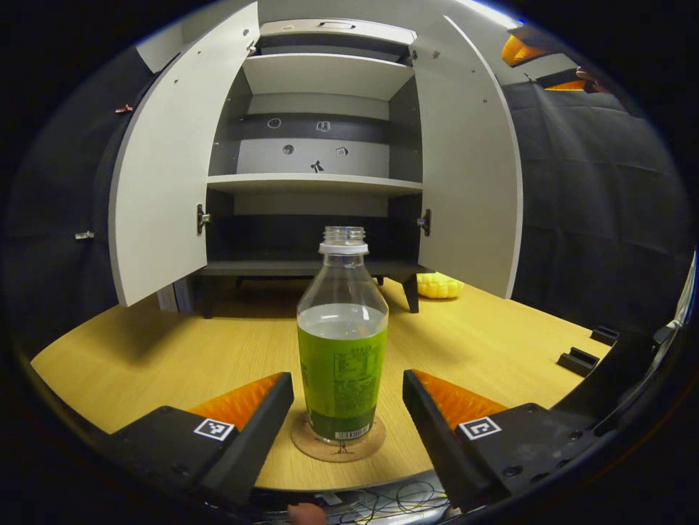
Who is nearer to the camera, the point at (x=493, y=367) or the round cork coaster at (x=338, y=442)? The round cork coaster at (x=338, y=442)
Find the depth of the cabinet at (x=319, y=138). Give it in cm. 65.4 centimetres
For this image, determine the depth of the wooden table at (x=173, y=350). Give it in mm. 293 millimetres
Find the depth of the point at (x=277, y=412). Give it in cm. 10.0 centimetres
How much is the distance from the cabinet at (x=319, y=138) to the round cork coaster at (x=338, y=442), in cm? 82.2 centimetres
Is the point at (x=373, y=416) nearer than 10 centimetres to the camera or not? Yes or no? No
